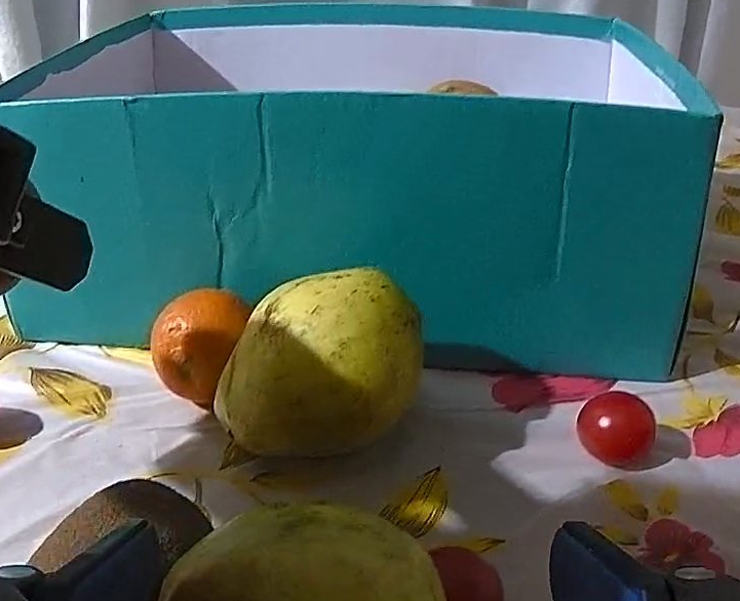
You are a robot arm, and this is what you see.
Need to know the nearer one: the surface at (527, 119) or the surface at (511, 376). Answer in a sentence.

For the surface at (527, 119) versus the surface at (511, 376), closer to the camera is the surface at (527, 119).

Need to know the nearer one: the surface at (51, 4) or the orange at (194, 337). Answer in a sentence.

For the surface at (51, 4) versus the orange at (194, 337), closer to the camera is the orange at (194, 337).

Need to know the nearer one: the surface at (18, 594) or the surface at (119, 167). Answer in a sentence.

For the surface at (18, 594) versus the surface at (119, 167), closer to the camera is the surface at (18, 594).

Need to know the nearer one: the surface at (254, 138) or the surface at (537, 32). Answer in a sentence.

For the surface at (254, 138) versus the surface at (537, 32), closer to the camera is the surface at (254, 138).

How far is the orange at (194, 337) located from the surface at (18, 594)? Answer in a sentence.

Measured in 3D, the distance from the orange at (194, 337) to the surface at (18, 594) is 18.3cm.

